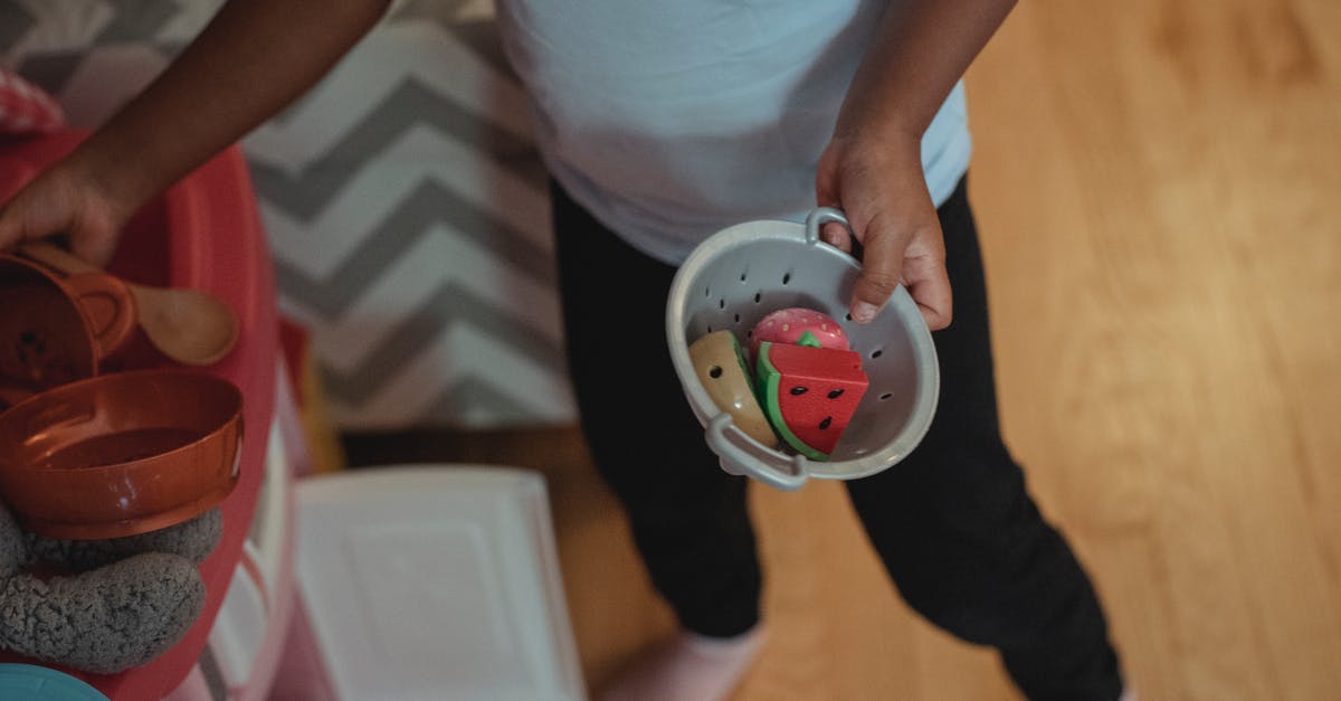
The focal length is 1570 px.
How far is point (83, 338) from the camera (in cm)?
74.1
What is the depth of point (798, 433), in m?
0.70
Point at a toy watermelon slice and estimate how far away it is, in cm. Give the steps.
Position in the image: (809, 394)
Endpoints: (785, 344), (833, 448)
Apparent span = sqrt((833 - 785)^2 + (448 - 344)^2) = 115 px
True span: about 5.1 cm
Depth = focal length * true span / apparent span = 1570 * 5.1 / 115 = 69.6 cm
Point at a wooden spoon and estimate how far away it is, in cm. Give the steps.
Position in the image: (163, 312)
Endpoints: (25, 245), (234, 344)
Apparent span = sqrt((234 - 25)^2 + (344 - 245)^2) = 231 px
True span: about 11.5 cm
Depth = focal length * true span / apparent span = 1570 * 11.5 / 231 = 78.2 cm
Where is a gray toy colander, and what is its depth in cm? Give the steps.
Position in the image: (825, 287)
Endpoints: (698, 245), (911, 448)
Apparent span = sqrt((911 - 698)^2 + (448 - 245)^2) = 294 px
True span: about 13.3 cm
Depth = focal length * true span / apparent span = 1570 * 13.3 / 294 = 71.0 cm
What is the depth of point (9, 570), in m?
0.65
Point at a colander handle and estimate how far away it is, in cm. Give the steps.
Position in the image: (753, 456)
Endpoints: (706, 429), (802, 484)
Apparent span = sqrt((802 - 706)^2 + (484 - 429)^2) = 111 px
True span: about 4.4 cm
Depth = focal length * true span / apparent span = 1570 * 4.4 / 111 = 62.2 cm
